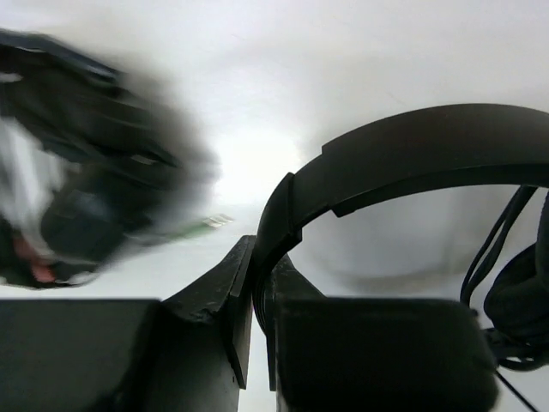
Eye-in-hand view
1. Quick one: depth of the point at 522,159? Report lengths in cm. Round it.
Approximately 7cm
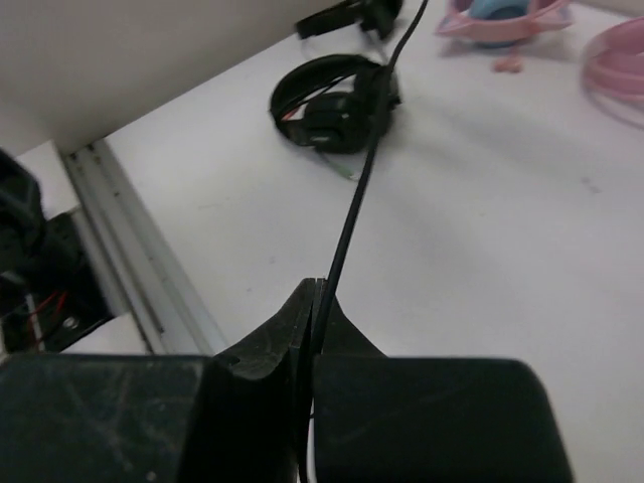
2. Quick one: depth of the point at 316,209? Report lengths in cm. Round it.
Approximately 45cm
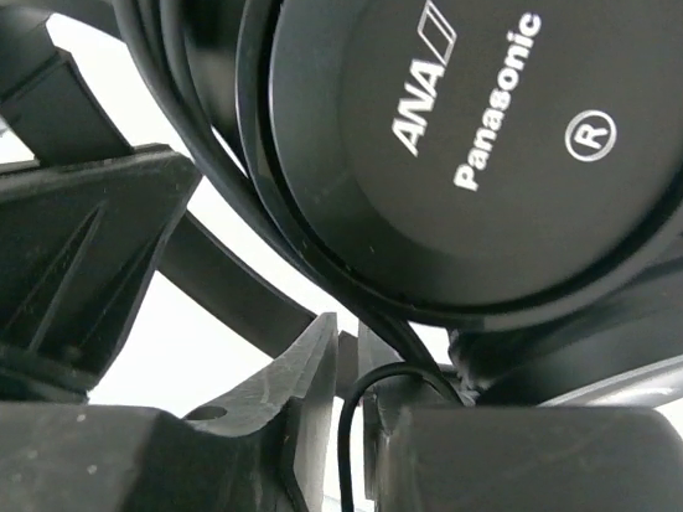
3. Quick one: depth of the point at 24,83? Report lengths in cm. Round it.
Approximately 12cm
